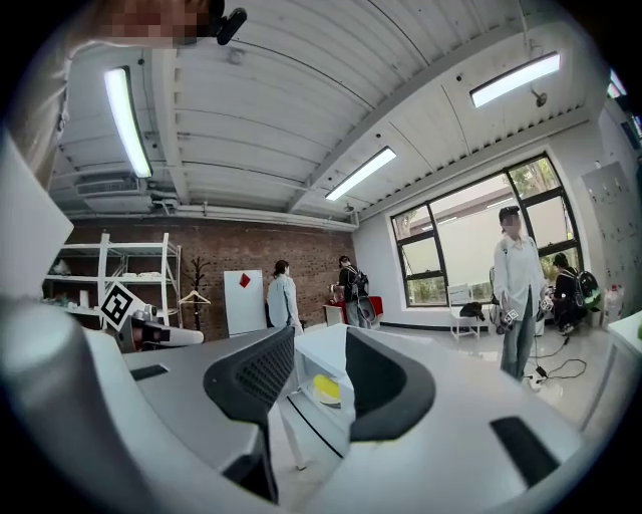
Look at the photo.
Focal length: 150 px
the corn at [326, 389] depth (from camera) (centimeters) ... 45
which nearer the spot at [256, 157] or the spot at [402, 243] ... spot at [256, 157]
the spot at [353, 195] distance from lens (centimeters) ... 305
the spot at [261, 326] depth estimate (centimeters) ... 193
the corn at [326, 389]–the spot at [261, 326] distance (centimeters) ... 178
